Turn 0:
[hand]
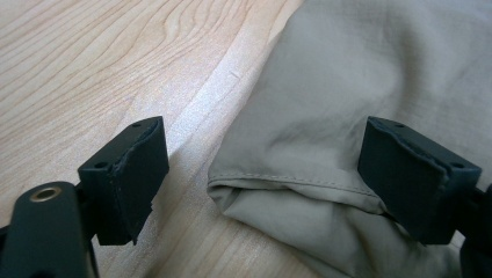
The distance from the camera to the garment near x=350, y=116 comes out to 10 cm.
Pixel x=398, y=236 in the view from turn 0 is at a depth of 8 cm.
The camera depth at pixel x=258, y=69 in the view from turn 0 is 12 cm.
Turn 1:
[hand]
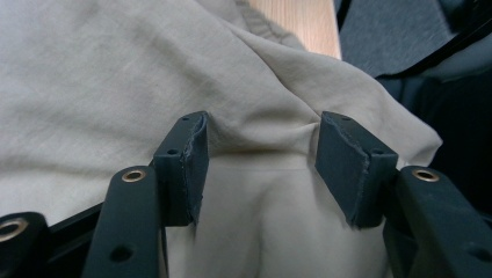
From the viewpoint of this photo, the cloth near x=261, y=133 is 11 cm away.
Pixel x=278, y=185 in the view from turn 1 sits 10 cm from the camera.
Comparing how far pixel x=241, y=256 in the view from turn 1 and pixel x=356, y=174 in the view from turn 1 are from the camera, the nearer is pixel x=356, y=174 in the view from turn 1.
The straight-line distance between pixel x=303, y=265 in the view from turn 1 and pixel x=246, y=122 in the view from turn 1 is 6 cm.
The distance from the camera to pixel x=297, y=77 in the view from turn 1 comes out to 12 cm.
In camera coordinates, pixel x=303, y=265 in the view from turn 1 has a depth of 9 cm.
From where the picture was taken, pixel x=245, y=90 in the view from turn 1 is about 11 cm away.
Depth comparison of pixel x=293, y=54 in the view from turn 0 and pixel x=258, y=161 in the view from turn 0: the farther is pixel x=293, y=54 in the view from turn 0.
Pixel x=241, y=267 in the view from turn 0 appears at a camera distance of 9 cm.
